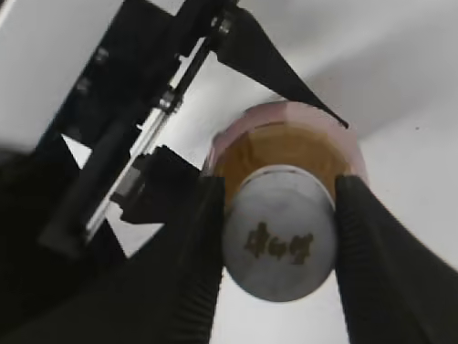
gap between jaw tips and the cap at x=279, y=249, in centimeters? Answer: 1.3 cm.
